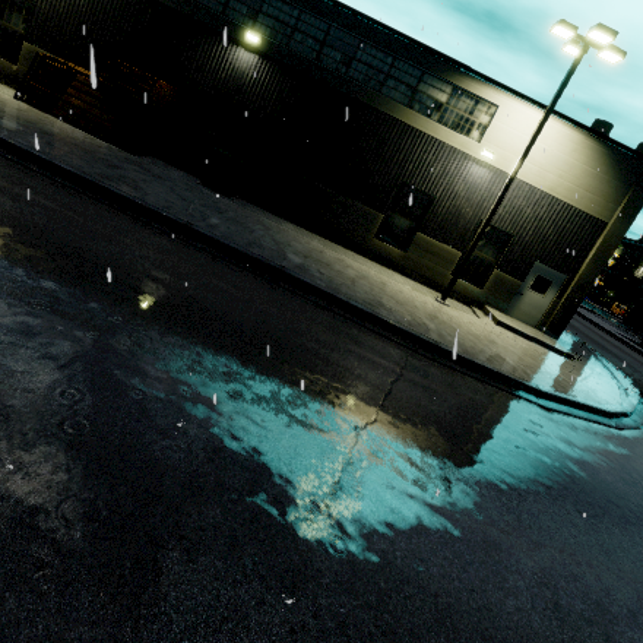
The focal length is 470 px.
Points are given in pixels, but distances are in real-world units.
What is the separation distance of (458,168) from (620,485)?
12.3 m

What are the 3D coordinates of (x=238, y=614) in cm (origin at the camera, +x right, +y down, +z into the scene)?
(-57, 200, 345)

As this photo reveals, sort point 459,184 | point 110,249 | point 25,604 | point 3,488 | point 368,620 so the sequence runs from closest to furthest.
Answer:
1. point 25,604
2. point 3,488
3. point 368,620
4. point 110,249
5. point 459,184

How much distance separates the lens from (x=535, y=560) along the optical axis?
18.7 ft

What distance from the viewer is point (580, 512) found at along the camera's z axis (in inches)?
291

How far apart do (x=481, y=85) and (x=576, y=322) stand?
26.2 metres

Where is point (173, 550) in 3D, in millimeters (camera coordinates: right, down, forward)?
(-1088, 1661, 3637)

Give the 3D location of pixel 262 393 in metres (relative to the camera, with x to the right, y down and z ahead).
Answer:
(-0.75, 0.90, 6.12)

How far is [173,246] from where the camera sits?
9668 mm

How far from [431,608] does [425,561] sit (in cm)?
51

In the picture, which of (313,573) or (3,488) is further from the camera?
(313,573)

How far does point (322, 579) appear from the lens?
404cm

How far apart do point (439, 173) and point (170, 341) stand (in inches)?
573

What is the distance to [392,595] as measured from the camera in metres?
4.24

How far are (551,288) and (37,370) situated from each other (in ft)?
62.1

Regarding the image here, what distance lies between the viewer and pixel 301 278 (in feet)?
35.3

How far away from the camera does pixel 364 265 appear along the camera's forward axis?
57.1ft

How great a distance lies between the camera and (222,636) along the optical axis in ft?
10.7

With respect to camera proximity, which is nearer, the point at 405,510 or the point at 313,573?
the point at 313,573

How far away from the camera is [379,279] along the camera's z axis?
49.2 feet

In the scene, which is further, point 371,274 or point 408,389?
point 371,274

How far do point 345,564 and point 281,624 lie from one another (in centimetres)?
91

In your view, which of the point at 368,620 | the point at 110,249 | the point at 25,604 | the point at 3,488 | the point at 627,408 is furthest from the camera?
the point at 627,408
